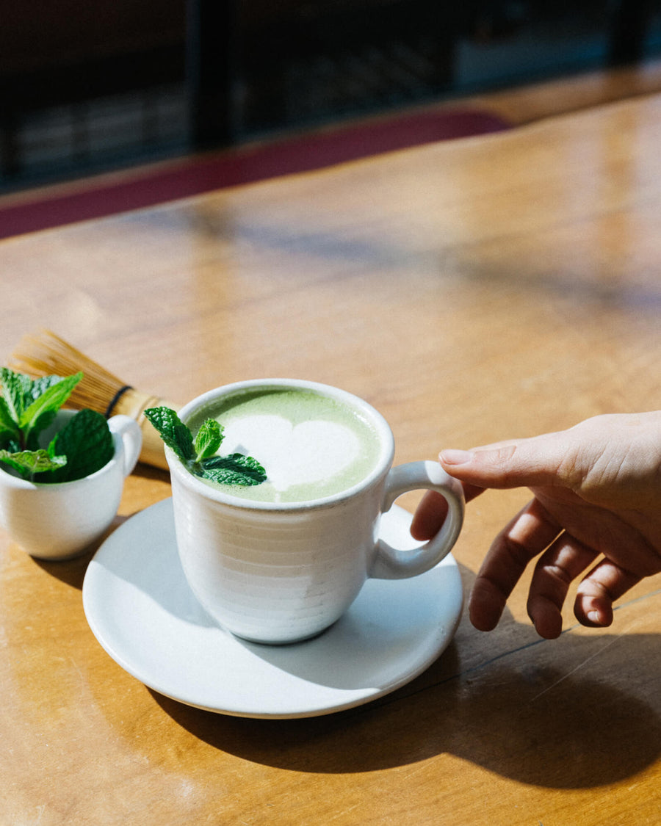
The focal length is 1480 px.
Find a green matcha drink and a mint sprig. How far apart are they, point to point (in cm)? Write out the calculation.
Green matcha drink: pixel (294, 442), depth ≈ 58.6 cm
Mint sprig: pixel (205, 450), depth ≈ 56.3 cm
Difference in the image plane ≈ 3.4 cm
Depth difference = 58.6 - 56.3 = 2.3 cm
Total distance = √(difference in the image plane² + depth difference²) = √(3.4² + 2.3²) = 4.1 cm
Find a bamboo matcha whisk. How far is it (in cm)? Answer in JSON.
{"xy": [91, 385], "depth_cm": 70.5}
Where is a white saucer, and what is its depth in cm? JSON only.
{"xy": [255, 671], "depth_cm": 57.1}
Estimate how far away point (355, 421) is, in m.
0.60
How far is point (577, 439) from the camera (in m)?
0.60
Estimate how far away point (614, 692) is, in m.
0.59
